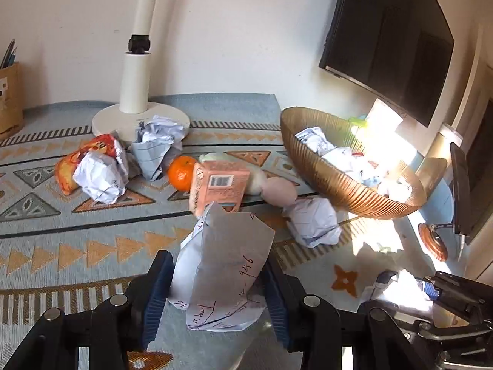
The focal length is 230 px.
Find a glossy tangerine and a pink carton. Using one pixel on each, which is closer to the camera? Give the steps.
Glossy tangerine: at (182, 173), depth ≈ 23.4 cm
Pink carton: at (220, 186), depth ≈ 20.2 cm
Compare the depths: 20.2 < 23.4
Answer: pink carton
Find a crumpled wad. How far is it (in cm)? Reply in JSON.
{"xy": [103, 178], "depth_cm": 19.0}
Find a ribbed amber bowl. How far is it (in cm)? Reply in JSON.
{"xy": [367, 201], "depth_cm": 21.2}
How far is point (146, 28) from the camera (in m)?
0.268
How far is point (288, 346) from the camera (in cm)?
6.1
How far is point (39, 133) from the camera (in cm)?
28.3
